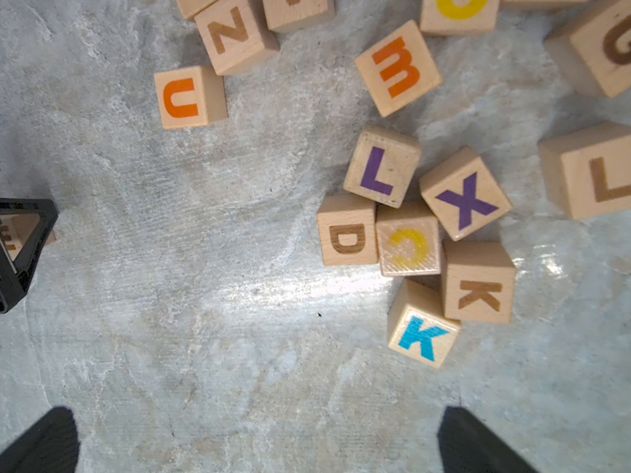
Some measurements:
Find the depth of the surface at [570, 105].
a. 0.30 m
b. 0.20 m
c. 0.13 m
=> b. 0.20 m
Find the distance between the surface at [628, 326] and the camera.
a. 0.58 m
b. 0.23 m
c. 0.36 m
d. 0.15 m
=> b. 0.23 m
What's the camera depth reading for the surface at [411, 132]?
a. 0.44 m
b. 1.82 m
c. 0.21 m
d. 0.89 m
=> c. 0.21 m
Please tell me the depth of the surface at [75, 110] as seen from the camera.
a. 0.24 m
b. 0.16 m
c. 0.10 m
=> a. 0.24 m
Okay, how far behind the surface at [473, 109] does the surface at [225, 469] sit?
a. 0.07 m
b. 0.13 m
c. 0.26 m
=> b. 0.13 m
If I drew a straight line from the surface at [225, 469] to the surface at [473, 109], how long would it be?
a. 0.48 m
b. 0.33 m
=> b. 0.33 m
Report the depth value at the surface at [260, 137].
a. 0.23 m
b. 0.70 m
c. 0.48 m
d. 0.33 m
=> a. 0.23 m
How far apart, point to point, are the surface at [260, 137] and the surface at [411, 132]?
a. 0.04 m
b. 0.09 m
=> b. 0.09 m
